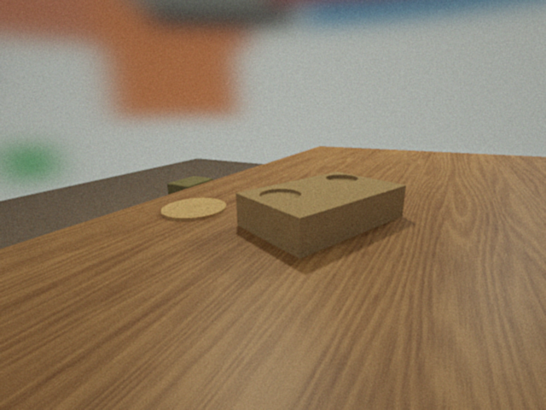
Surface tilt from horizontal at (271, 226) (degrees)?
90

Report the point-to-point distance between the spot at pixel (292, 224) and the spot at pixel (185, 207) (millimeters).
205

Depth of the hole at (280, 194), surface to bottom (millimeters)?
4

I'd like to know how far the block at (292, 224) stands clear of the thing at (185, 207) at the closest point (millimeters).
48

